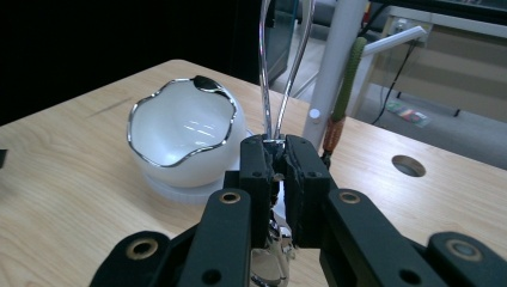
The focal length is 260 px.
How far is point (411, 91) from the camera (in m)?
1.345
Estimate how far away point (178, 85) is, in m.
0.321
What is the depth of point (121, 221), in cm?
28.1
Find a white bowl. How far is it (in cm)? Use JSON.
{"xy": [185, 128], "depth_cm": 34.3}
